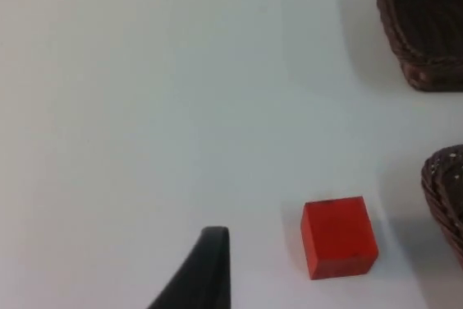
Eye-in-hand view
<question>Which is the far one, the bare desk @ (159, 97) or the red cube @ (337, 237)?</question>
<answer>bare desk</answer>
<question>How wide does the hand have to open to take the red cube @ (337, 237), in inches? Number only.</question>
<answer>2.3</answer>
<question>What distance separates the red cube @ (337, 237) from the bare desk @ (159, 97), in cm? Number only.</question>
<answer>24.7</answer>
